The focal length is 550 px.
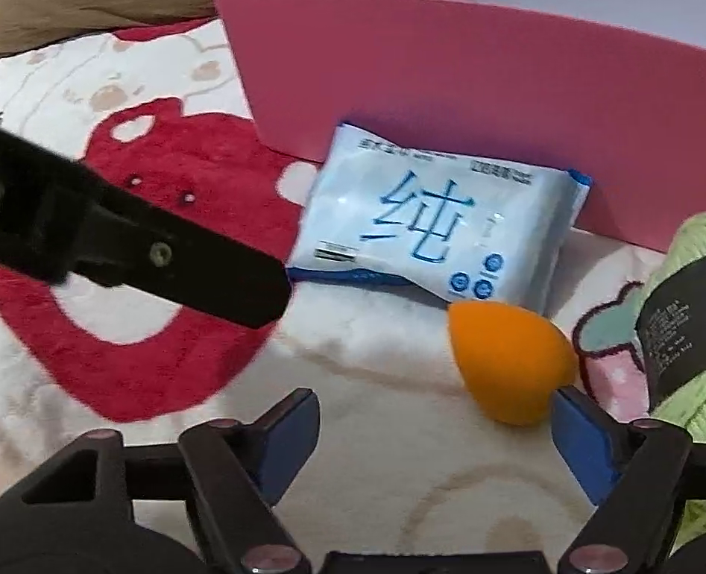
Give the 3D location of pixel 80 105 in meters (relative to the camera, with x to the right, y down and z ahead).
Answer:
(-0.244, -0.155, 0.428)

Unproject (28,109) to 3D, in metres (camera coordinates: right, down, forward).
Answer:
(-0.318, -0.164, 0.450)

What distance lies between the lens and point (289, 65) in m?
0.265

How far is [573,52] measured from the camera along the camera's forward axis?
0.182 m

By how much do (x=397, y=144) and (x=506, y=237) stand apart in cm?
8.2

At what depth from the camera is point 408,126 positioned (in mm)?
256

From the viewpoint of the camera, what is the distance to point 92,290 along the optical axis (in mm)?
276

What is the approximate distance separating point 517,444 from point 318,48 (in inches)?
7.66

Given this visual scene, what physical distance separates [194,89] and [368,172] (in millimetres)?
221

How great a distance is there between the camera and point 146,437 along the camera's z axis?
214 millimetres

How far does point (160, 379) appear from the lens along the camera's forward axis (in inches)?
9.20

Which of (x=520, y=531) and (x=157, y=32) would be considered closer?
(x=520, y=531)

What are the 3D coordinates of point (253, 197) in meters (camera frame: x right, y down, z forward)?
(-0.056, -0.049, 0.302)

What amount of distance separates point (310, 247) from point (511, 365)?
0.110 metres

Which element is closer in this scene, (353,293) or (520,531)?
(520,531)

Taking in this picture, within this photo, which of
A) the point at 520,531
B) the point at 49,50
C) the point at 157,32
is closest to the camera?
the point at 520,531

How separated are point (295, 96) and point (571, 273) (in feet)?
0.546

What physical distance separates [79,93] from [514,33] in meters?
0.414

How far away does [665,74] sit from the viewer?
16.7 centimetres

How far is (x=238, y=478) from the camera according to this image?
0.079 meters

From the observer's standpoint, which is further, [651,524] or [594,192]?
[594,192]

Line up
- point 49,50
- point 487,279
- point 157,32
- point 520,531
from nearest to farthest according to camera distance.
point 520,531
point 487,279
point 157,32
point 49,50

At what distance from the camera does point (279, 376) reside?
0.227 metres
